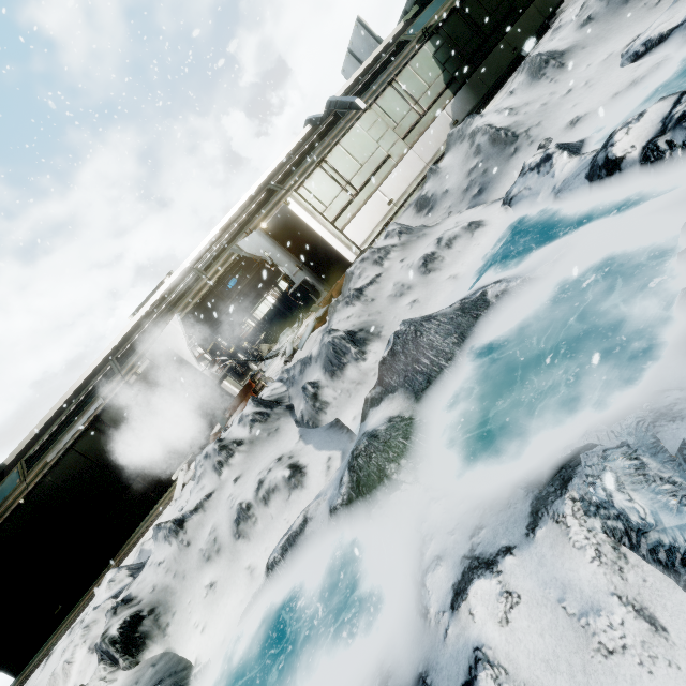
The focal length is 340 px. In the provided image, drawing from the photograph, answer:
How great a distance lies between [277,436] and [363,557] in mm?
3018

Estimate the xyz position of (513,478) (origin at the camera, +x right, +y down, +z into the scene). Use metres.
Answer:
(1.14, 0.90, 2.29)

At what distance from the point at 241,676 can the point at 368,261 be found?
6.52 m

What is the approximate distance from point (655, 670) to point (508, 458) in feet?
4.81

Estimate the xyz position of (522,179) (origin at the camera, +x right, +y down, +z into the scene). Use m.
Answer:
(2.87, -2.62, 5.49)

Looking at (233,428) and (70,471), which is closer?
(233,428)

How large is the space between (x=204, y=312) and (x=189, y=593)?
13029 millimetres

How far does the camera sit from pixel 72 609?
336 inches

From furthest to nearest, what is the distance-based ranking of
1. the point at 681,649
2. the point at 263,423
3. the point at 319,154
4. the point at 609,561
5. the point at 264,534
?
the point at 319,154, the point at 263,423, the point at 264,534, the point at 609,561, the point at 681,649

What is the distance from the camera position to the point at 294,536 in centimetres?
388

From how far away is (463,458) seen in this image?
293cm

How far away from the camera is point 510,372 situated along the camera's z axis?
330 cm

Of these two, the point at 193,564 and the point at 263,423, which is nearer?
the point at 193,564

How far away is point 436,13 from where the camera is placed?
11852 mm

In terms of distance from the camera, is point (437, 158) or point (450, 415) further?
point (437, 158)

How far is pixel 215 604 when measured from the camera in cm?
418

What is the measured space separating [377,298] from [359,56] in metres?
18.6

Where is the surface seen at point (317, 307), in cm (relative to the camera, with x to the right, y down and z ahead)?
(-69, -98, 936)

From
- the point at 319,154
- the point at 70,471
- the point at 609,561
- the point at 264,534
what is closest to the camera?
the point at 609,561

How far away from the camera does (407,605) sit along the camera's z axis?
2273 millimetres

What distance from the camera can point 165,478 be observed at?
934cm

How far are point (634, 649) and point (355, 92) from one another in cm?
1479

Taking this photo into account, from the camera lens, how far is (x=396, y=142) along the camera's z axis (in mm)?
10820
